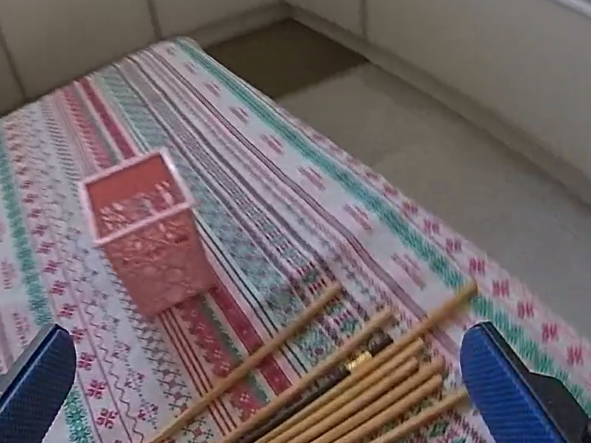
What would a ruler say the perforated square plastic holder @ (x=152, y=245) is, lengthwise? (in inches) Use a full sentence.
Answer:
The span of the perforated square plastic holder @ (x=152, y=245) along its longest direction is 4.6 in.
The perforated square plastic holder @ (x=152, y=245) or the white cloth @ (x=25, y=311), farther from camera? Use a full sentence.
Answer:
Of the two, the perforated square plastic holder @ (x=152, y=245) and the white cloth @ (x=25, y=311), the farther is the white cloth.
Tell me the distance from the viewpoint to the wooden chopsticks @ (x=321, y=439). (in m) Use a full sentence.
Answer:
Relative to the camera, the wooden chopsticks @ (x=321, y=439) sits at a depth of 0.303 m.
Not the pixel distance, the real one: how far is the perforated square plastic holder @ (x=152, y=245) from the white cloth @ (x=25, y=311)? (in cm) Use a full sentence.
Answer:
The vector from the perforated square plastic holder @ (x=152, y=245) to the white cloth @ (x=25, y=311) has a length of 18.6 cm.
